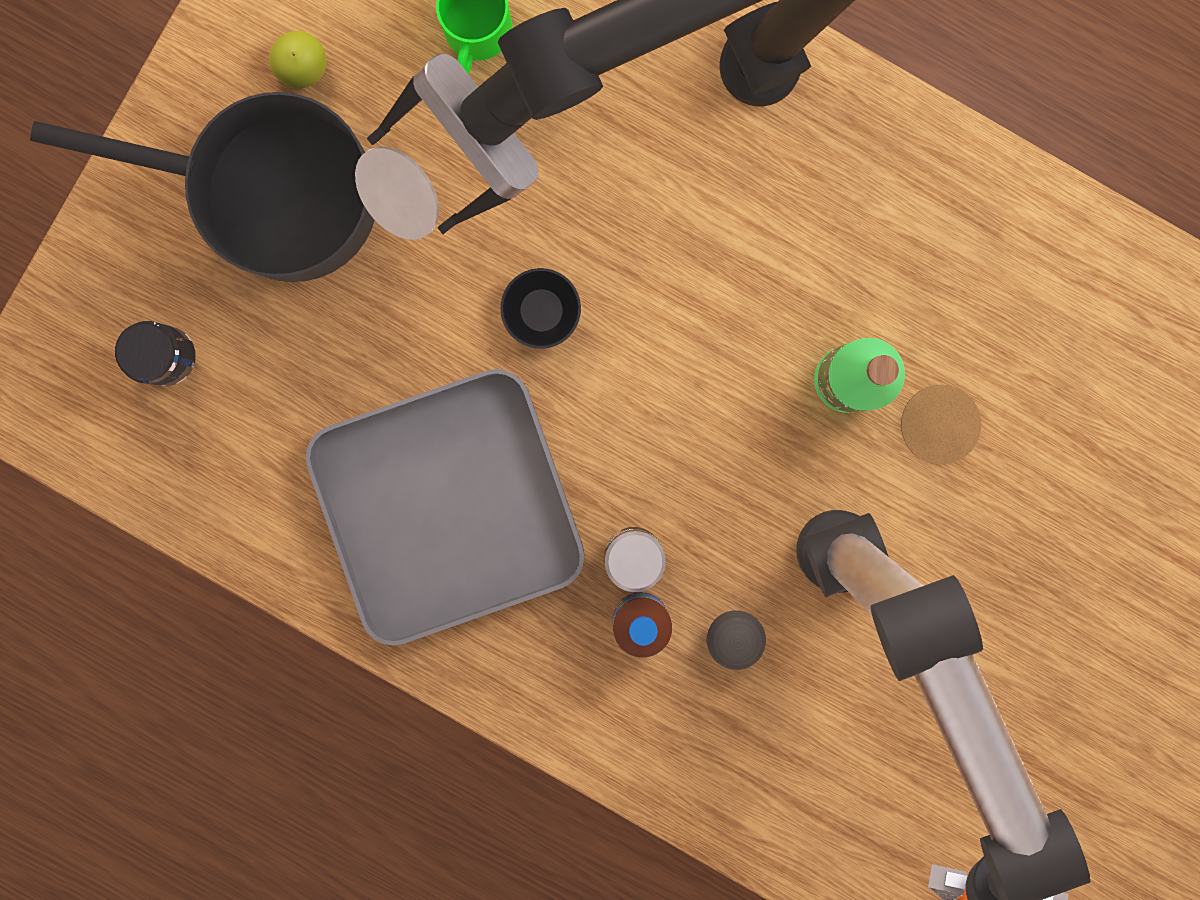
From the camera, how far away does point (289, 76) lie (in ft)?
7.53

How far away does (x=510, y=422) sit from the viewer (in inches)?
92.21

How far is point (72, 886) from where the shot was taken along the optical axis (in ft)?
10.45

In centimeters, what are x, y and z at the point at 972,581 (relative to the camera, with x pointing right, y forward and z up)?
(42.4, 234.6, -15.0)

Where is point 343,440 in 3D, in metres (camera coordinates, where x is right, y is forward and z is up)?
(-0.292, 2.342, 0.011)

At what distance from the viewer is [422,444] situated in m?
2.34

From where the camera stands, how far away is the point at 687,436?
7.694 feet

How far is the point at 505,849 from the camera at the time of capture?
10.444 ft

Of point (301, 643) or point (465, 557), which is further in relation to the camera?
point (301, 643)

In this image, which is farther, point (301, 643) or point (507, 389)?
point (301, 643)

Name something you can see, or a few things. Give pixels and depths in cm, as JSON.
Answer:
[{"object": "jar", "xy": [155, 353], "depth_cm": 222.6}, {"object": "coaster", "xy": [397, 193], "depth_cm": 206.1}]

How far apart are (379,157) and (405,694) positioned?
1321mm

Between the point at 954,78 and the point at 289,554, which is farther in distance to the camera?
the point at 954,78

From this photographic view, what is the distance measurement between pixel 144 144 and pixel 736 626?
0.86 metres

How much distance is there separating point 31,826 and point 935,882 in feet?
5.45

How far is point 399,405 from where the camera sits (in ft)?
7.55

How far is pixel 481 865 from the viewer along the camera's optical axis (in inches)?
125.34

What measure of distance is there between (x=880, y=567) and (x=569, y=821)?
4.372 feet
